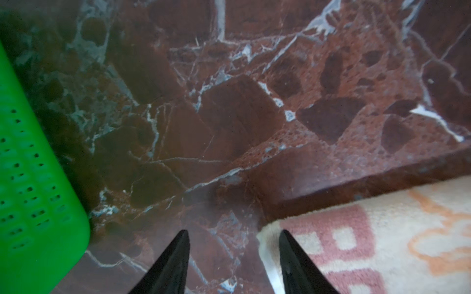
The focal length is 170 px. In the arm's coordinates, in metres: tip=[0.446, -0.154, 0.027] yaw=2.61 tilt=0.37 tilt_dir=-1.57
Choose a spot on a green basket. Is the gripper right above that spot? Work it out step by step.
Green basket: at (45, 228)
Where the gripper would land: (238, 223)
Offset right in the picture: about -0.113 m
Offset up in the picture: about 0.004 m
Picture right, in the arm's axes = (cos(yaw), sin(yaw)) = (cos(2.61), sin(2.61)) = (-0.862, 0.507)
Picture up, in the arm's axes = (-sin(yaw), cos(yaw)) = (-0.507, -0.862)
Move = offset right * picture right + offset up * picture up = -0.113 * (-0.862, 0.507) + 0.004 * (-0.507, -0.862) = (0.095, -0.061) m
Goal = tip + move = (0.446, -0.154) + (0.095, -0.061) = (0.541, -0.215) m
Distance to move = sqrt(0.095^2 + (-0.061)^2) = 0.113 m
Lined up (within 0.02 m)? 0.113 >= 0.02, so no
